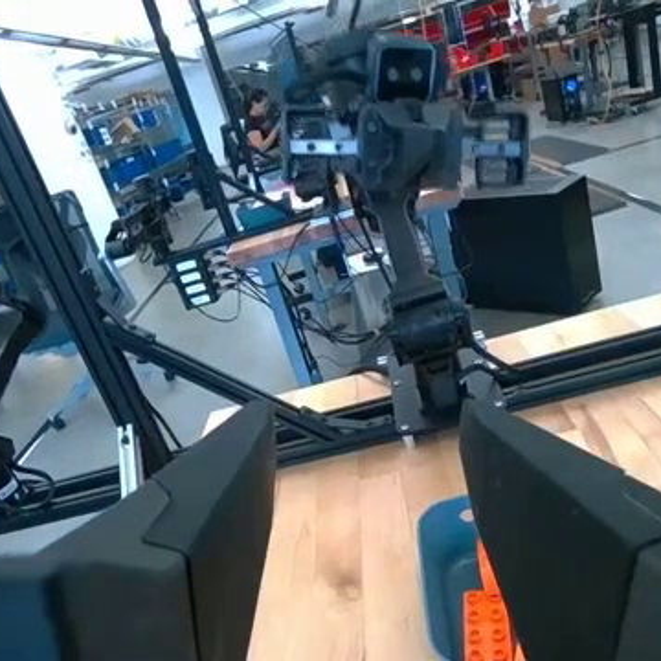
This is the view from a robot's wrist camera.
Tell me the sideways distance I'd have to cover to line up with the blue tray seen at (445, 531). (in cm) From here, 8.9 cm to the right.
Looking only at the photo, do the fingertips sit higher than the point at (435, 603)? Yes.
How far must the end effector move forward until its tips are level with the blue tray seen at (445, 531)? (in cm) Looks like 29.8 cm.
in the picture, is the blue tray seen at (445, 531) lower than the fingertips Yes.
